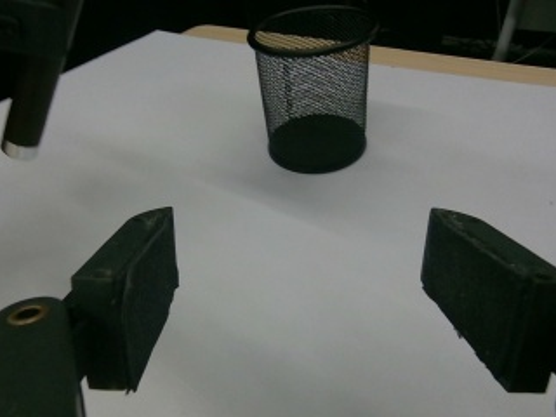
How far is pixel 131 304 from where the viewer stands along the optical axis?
6.8cm

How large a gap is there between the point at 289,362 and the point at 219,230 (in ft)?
0.35

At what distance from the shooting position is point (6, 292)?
241 millimetres

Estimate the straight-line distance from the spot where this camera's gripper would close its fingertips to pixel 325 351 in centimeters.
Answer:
10.6

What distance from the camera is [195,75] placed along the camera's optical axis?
46.0 cm

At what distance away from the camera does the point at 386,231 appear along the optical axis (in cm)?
24.6

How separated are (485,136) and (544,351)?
28.2 cm

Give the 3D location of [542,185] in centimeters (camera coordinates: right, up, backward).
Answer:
(18.1, 1.6, -26.2)

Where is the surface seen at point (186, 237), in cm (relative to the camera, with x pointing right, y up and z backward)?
(-6.4, -2.0, -26.1)

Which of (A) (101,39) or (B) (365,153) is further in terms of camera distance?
(A) (101,39)

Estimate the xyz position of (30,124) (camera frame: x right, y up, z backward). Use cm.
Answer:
(-13.2, 4.5, -19.7)

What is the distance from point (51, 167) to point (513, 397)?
1.246ft

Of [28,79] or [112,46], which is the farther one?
[112,46]

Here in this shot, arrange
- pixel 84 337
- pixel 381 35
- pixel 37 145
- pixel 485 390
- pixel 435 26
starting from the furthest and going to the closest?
pixel 381 35
pixel 435 26
pixel 37 145
pixel 485 390
pixel 84 337

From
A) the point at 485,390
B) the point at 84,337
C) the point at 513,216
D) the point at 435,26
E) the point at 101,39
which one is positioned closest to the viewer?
the point at 84,337

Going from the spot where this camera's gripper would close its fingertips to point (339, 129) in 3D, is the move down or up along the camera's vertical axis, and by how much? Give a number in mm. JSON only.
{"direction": "up", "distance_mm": 64}

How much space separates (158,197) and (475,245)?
257 mm

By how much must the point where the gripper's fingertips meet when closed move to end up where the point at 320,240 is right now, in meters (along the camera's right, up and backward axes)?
(0.022, -0.015, -0.135)

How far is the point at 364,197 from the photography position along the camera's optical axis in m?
0.27

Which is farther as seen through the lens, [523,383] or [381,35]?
[381,35]

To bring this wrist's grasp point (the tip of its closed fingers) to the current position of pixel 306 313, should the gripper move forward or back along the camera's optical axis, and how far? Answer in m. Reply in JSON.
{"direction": "forward", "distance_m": 0.097}

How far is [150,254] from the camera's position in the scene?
7.6 cm

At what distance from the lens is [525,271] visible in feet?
0.22

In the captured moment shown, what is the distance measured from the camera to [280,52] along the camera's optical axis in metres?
0.23

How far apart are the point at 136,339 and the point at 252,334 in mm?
141

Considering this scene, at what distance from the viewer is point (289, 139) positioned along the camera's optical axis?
0.932ft

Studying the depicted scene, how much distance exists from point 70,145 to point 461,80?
39.4 centimetres
